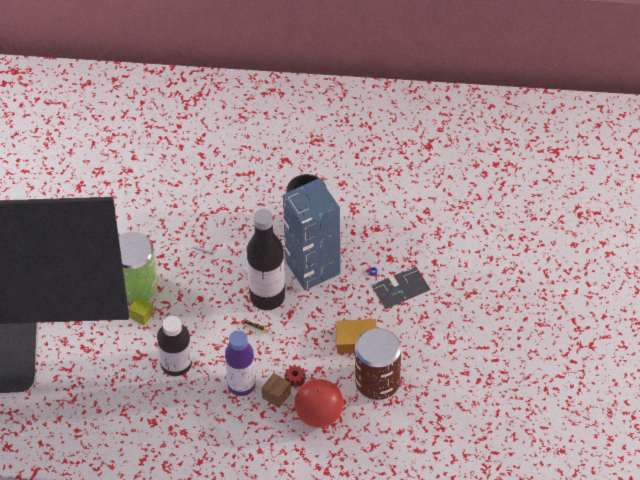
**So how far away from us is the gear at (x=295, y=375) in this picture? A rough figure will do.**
approximately 4.3 metres

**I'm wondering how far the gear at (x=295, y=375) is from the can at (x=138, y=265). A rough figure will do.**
approximately 0.3 metres

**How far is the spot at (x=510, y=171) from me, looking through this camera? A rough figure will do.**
approximately 4.6 metres

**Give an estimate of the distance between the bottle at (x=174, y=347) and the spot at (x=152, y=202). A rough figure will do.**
approximately 0.4 metres

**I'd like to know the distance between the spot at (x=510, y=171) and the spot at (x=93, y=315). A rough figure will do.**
approximately 0.8 metres

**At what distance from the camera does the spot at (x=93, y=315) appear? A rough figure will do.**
approximately 4.3 metres

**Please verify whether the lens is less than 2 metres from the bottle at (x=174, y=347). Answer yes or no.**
no

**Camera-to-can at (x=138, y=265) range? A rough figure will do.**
approximately 4.3 metres

